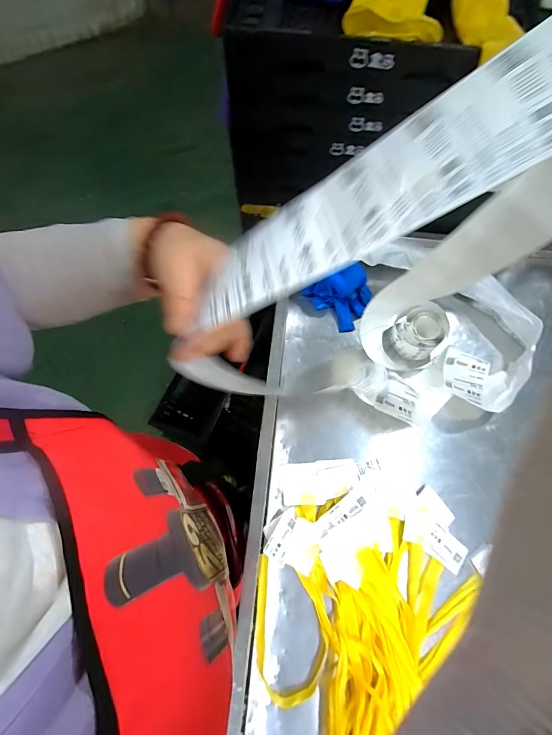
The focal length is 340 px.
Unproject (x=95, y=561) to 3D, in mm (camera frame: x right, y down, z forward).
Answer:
(-100, 105, 193)

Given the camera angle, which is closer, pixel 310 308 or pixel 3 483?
pixel 3 483

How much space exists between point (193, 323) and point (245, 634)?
430mm

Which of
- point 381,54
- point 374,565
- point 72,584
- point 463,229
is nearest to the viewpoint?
point 72,584

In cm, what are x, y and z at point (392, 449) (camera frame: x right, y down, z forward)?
(18.9, 13.0, 56.9)

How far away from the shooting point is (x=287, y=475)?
53.4cm

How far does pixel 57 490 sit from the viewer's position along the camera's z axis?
0.651ft

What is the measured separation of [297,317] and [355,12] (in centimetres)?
41.0

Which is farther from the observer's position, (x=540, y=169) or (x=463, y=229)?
(x=463, y=229)

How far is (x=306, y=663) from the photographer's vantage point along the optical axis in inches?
18.91

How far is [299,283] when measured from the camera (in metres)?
0.194

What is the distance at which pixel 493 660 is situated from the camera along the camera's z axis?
14.3 cm

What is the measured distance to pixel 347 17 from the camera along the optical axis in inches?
14.94

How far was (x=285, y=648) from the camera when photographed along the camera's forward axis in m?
0.479

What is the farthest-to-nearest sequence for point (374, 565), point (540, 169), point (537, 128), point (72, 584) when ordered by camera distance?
point (374, 565)
point (540, 169)
point (72, 584)
point (537, 128)

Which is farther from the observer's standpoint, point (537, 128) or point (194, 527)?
point (194, 527)

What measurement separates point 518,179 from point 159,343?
4.335ft

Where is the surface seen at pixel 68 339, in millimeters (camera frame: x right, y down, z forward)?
(-814, -117, 1294)

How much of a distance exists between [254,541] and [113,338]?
3.670 feet

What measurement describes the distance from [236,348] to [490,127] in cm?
20.9

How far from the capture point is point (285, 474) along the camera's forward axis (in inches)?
21.08

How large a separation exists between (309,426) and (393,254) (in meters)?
0.346

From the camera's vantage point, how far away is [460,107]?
16.4cm
